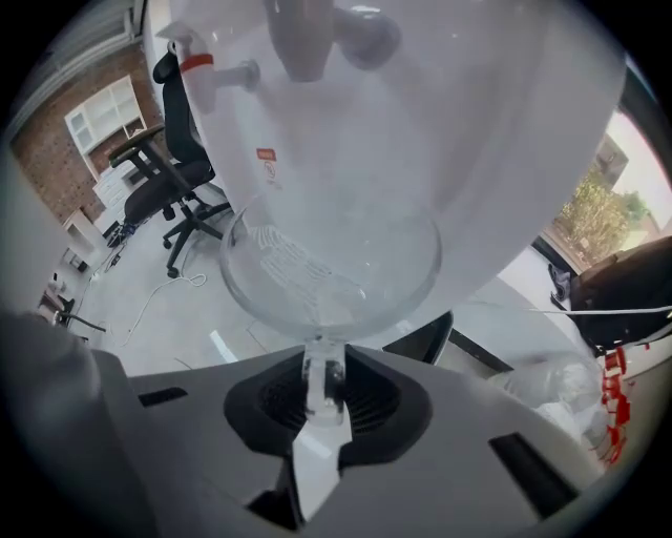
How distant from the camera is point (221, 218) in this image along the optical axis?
0.999 m

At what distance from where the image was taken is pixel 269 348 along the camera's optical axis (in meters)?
0.545

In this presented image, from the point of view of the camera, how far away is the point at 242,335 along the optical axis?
563 millimetres

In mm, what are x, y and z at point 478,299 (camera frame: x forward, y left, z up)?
(357, -403, -95)

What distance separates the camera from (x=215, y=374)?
0.052 m

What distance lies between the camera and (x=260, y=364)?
0.231 feet

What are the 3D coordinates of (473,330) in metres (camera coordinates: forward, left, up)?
(0.426, -0.473, -0.221)

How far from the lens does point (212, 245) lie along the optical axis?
2.777ft

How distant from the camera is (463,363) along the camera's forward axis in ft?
1.543

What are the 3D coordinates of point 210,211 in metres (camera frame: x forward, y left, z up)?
(0.870, 0.845, 0.368)

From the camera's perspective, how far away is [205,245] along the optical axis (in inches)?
33.27

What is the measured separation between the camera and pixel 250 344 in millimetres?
547
